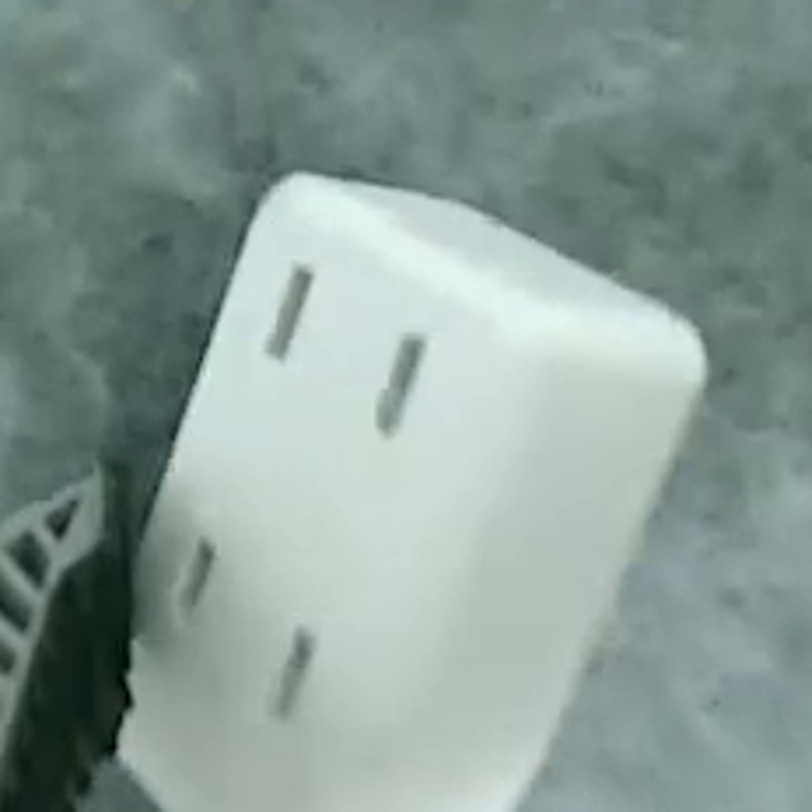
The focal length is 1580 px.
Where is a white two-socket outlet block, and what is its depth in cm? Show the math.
Position in the image: (435, 414)
Edges: (157, 496), (577, 671)
Span in the image = √((577 - 157)² + (671 - 496)²) = 455 px
True span ≈ 3.1 cm
Distance from the camera = focal length × true span / span in the image = 1580 × 3.1 / 455 = 10.8 cm
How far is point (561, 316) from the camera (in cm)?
9.7
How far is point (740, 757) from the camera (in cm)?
14.0
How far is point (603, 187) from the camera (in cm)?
12.9
